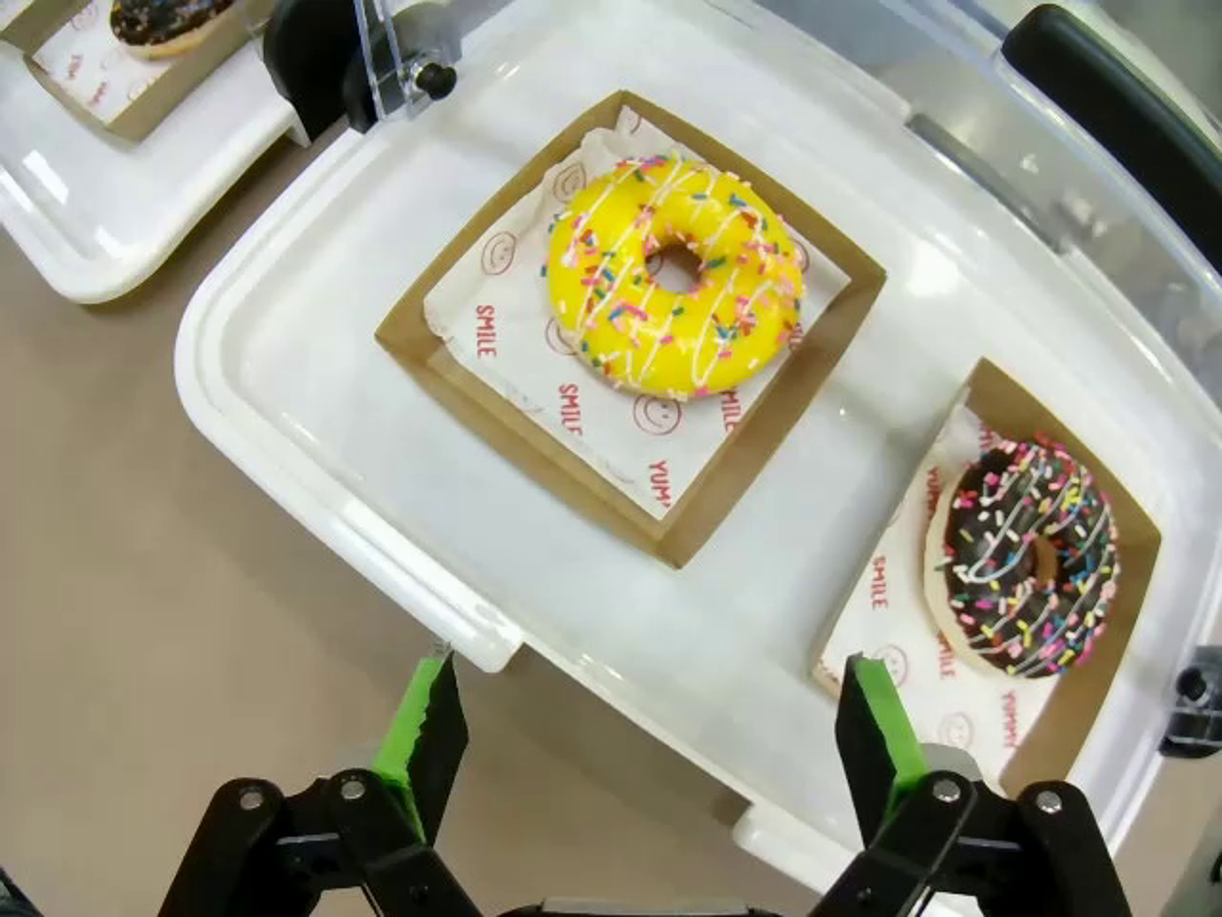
The yellow sprinkled donut at [659, 342]: how wide? -> Approximately 3.5 inches
Could you tell me the width of the cardboard box at [673, 535]? -> Approximately 5.3 inches
Where along the depth axis is the chocolate donut at [1020, 543], counting from the camera? -> Approximately 8.7 inches
How much distance lies between the yellow sprinkled donut at [659, 342] and the cardboard box at [673, 535], point to point? -> Approximately 2.6 inches
